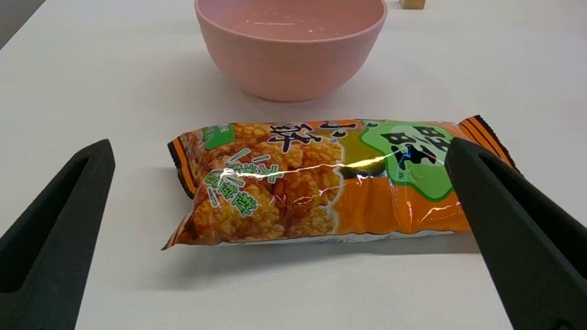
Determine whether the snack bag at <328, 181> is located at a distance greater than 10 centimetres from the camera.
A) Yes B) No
A
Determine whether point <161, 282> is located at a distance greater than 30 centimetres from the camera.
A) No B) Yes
A
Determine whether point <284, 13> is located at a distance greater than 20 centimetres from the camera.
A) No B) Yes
B
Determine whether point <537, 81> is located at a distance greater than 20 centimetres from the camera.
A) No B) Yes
B
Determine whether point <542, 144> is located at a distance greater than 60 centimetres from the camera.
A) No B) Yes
A
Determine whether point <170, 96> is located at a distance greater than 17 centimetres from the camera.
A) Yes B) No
A
